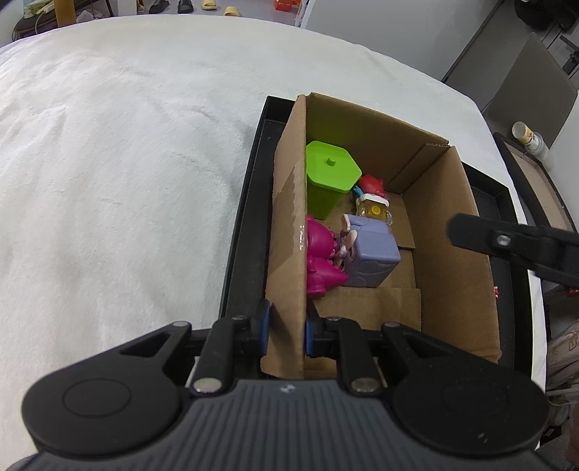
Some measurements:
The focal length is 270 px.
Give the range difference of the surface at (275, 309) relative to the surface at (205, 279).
-2.3 inches.

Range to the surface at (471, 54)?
37.9 inches.

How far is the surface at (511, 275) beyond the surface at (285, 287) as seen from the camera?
6.3 inches.

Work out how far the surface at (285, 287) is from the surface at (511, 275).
14.9 inches.

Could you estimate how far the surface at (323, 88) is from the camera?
14.2 inches.

